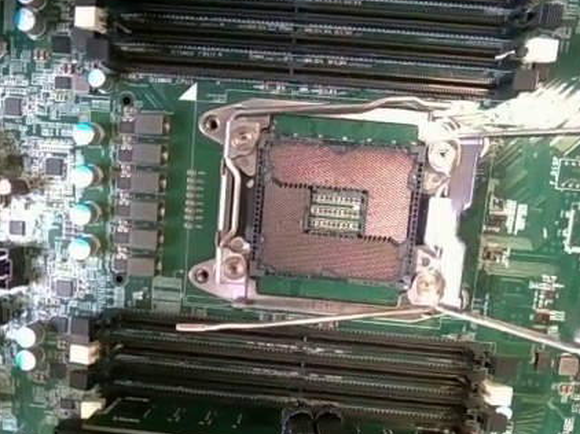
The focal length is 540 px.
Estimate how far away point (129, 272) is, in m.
0.199
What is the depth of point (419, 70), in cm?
18.5
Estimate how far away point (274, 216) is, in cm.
19.7
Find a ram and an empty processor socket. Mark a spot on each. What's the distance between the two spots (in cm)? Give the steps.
Ram: at (248, 420), depth ≈ 19.5 cm
Empty processor socket: at (329, 203), depth ≈ 19.7 cm
Gap in the image plane ≈ 8.4 cm
Depth gap = 19.7 − 19.5 = 0.2 cm
Straight-line distance = √(gap in the image plane² + depth gap²) = √(8.4² + 0.2²) = 8.4 cm
